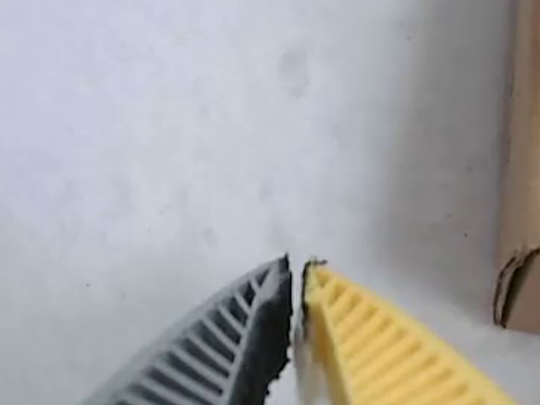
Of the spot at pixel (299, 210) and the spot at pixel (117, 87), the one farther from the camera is the spot at pixel (117, 87).
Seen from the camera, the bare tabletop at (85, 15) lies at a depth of 255 mm.
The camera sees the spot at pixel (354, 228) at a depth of 196 mm.
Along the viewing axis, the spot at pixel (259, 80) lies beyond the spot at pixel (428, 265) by 38 mm.
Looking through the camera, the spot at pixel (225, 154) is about 216 mm away.
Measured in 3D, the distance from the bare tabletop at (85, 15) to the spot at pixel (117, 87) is 39 mm.
